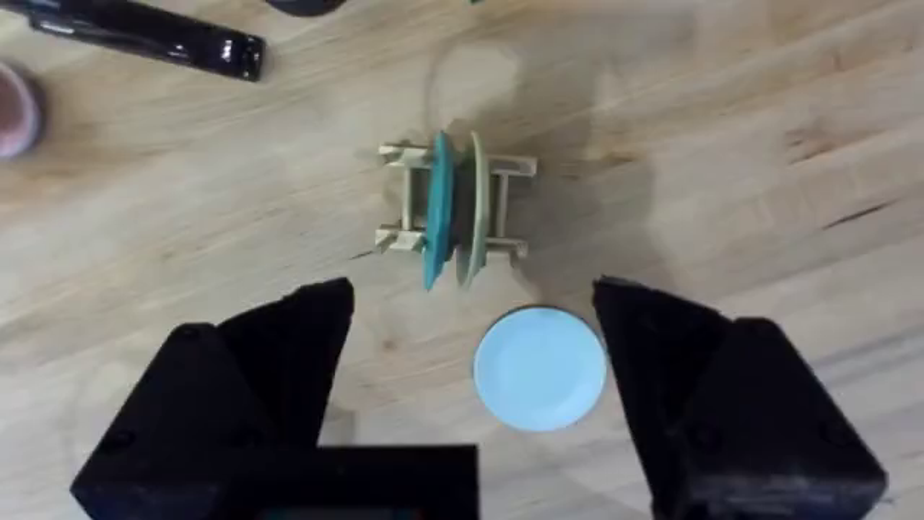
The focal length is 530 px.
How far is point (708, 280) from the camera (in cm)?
44.7
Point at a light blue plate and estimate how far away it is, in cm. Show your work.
Location: (540, 360)
Edges: (539, 308), (539, 431)
Size in the image = 431 - 308 = 123 px
True size ≈ 11.4 cm
Distance from the camera = focal length * true size / size in the image = 530 * 11.4 / 123 = 49.1 cm
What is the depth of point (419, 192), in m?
0.44
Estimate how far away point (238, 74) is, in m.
0.42
